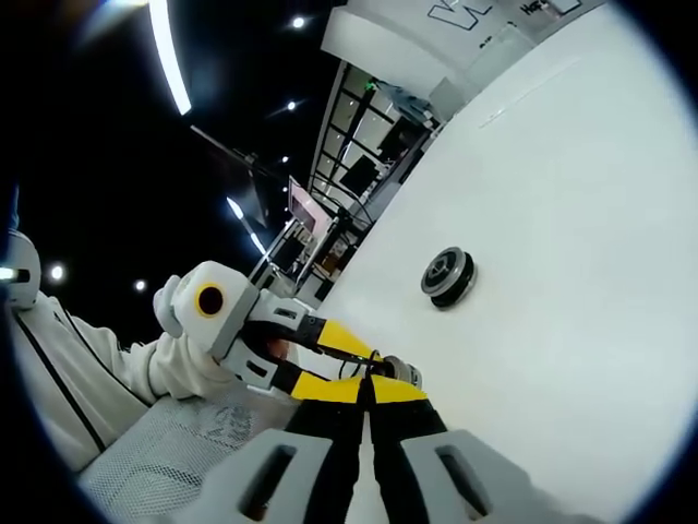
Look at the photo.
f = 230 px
Operator: Depth ordering question: the surface at (x=397, y=378) in front of the surface at (x=208, y=345) relative to the camera? Reply YES or NO.
Robot: YES
Operator: The surface at (x=528, y=272) from the surface at (x=516, y=152), distance (metres)?
Robot: 0.168 m
Operator: Is it the surface at (x=455, y=111) or the surface at (x=335, y=233) that's closer to the camera?
Robot: The surface at (x=335, y=233)
Operator: Please compute the straight-line distance between the surface at (x=208, y=345) and the surface at (x=335, y=233). (in metres)
Robot: 0.725 m
